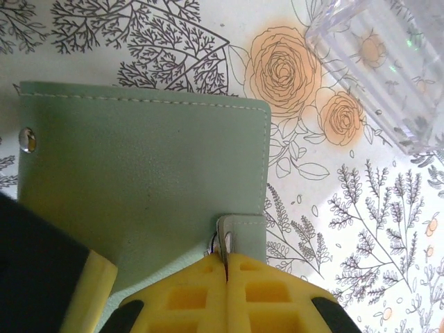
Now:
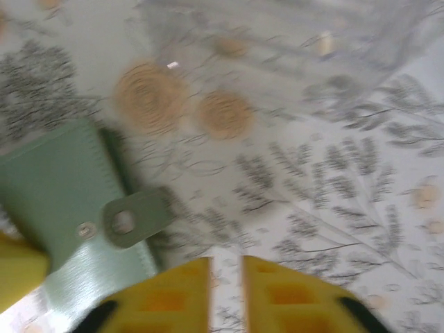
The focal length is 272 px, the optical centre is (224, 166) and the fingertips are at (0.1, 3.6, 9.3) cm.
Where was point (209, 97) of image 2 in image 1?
[337, 95]
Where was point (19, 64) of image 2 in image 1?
out of view
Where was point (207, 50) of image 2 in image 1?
[352, 47]
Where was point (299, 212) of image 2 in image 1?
[365, 231]
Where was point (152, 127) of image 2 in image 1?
[278, 108]
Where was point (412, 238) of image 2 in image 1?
[418, 260]
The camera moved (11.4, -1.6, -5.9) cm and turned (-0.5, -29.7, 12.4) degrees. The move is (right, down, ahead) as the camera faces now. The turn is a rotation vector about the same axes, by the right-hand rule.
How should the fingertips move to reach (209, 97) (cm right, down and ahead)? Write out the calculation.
Same point in image 1: (337, 95)
Lens distortion: small
With the camera's turn undone = (337, 95) rotated by (0.5, 29.7, -12.4) degrees = (541, 4)
Shift in x = 541 - 209 = 332 px
Pixels from centre = 541 - 224 = 317 px
Depth = (focal length · move right - pixels from centre · move ahead) / shift = (272 · 11.4 - 317 · (-5.9)) / 332 = (3100.8 - (-1870.3)) / 332 = 4971.1 / 332 = 15.0 cm
Right of the camera = (x - centre x) · depth / focal length = (209 - 224) · 15.0 / 272 = -0.8 cm
Down from the camera = (y - centre y) · depth / focal length = (97 - 166) · 15.0 / 272 = -3.8 cm
From the fingertips = (right, down, depth) - fingertips = (-0.8, -3.8, 15.0) - (0.1, 3.6, 9.3) = (-0.9, -7.4, 5.7) cm
Between the fingers? no
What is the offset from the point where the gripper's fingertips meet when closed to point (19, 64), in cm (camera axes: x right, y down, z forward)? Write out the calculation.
Same point in image 1: out of view, so can't triangulate
Depth by eye ≈ 15.2 cm
Right of the camera ≈ -11.6 cm
Down from the camera ≈ -5.8 cm
From the fingertips = (right, down, depth) - fingertips = (-11.6, -5.8, 15.2) - (0.1, 3.6, 9.3) = (-11.7, -9.4, 5.9) cm
Between the fingers? no
